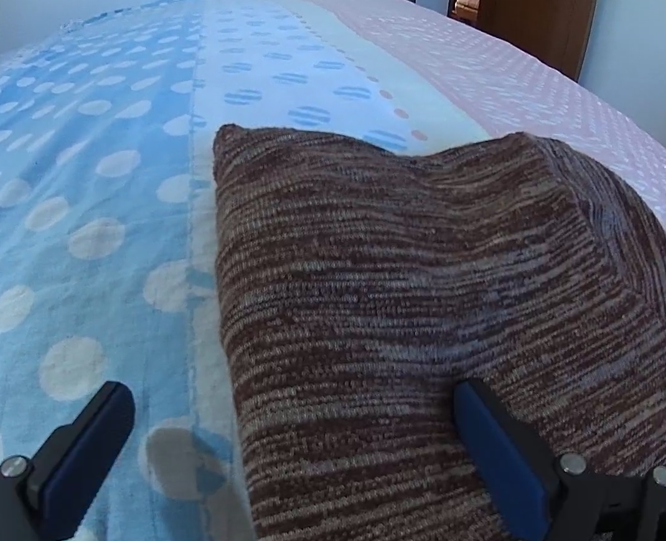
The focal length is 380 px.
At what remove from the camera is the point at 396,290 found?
0.367 feet

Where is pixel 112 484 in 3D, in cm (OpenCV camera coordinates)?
(-6.6, 6.7, 8.9)

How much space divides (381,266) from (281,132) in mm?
75

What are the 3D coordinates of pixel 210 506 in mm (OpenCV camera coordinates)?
(-34, 69, 92)

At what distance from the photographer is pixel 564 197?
14.5 centimetres

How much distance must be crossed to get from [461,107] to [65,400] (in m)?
0.343

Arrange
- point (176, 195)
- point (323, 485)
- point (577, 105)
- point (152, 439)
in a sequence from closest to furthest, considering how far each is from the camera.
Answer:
point (323, 485), point (152, 439), point (176, 195), point (577, 105)

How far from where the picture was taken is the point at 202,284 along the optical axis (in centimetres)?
14.8

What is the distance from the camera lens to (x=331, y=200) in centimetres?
12.3

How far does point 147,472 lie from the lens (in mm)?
95

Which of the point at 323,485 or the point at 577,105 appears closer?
the point at 323,485

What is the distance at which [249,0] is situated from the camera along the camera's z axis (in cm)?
72.9

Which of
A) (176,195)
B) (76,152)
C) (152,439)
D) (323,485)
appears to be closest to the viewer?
(323,485)

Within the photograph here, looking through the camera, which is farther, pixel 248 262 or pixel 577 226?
pixel 577 226

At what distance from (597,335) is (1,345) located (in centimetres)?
24.6

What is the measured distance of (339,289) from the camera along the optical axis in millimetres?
104

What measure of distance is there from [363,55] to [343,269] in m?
0.364

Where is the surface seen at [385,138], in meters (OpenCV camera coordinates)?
(0.037, -0.088, 0.243)

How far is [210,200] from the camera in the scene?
184 mm

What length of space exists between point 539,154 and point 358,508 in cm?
16.9

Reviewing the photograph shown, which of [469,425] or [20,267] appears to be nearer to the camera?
[469,425]

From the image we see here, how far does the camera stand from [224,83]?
0.963 feet

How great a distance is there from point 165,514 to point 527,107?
0.420 meters
